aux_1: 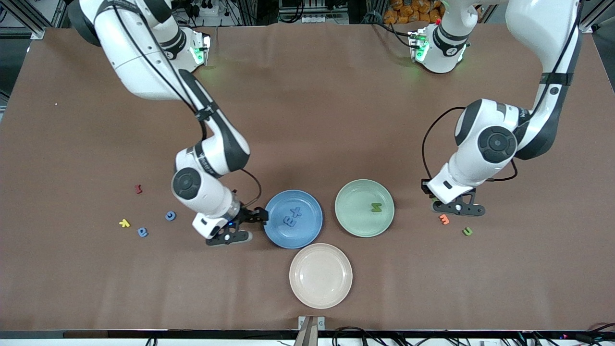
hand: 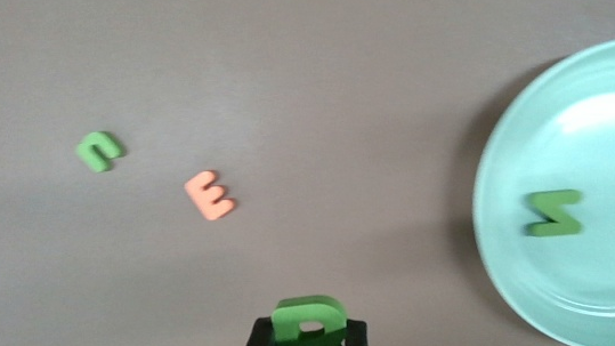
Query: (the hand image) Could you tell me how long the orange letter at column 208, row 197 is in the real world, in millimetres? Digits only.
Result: 34
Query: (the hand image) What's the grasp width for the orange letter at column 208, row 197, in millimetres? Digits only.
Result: 24
